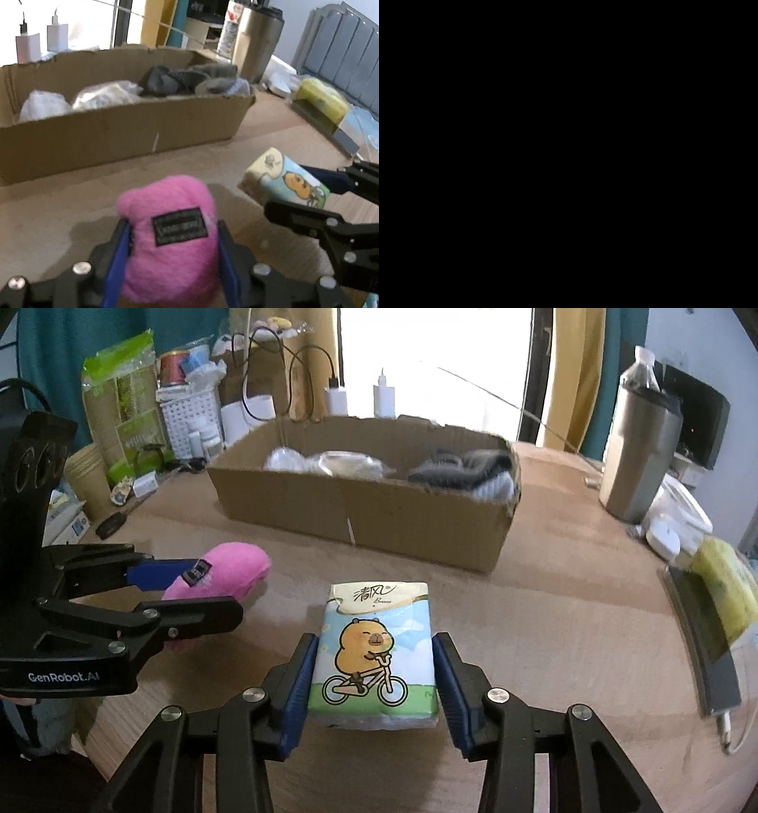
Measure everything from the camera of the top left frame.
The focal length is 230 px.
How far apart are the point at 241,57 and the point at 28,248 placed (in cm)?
45.1

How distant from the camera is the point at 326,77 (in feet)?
5.89

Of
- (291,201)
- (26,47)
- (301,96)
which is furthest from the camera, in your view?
(301,96)

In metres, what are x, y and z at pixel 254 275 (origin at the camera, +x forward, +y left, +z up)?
(0.072, -0.025, -0.044)

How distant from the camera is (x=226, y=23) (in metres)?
0.47

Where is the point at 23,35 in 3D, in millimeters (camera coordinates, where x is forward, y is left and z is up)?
(227, 231, 178)

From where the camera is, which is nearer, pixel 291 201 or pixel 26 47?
pixel 291 201

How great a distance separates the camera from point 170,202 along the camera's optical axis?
0.354 ft

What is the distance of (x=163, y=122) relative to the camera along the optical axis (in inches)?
7.57

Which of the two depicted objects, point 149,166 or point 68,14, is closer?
point 149,166

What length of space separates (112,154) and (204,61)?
187 millimetres

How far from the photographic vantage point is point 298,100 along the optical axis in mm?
426

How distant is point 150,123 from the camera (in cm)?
18.4

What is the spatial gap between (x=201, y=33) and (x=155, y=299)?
1.33 m

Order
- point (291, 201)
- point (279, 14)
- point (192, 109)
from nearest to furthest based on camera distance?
point (291, 201) < point (192, 109) < point (279, 14)

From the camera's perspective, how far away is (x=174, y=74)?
25.4 centimetres

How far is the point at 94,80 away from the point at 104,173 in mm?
128

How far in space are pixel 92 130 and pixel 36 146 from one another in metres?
0.04

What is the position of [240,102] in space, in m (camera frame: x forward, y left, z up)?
(0.224, -0.052, 0.052)

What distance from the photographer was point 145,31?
903 millimetres

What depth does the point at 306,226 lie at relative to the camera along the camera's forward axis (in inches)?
4.68

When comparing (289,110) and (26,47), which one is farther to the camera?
(289,110)

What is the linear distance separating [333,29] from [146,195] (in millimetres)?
2278
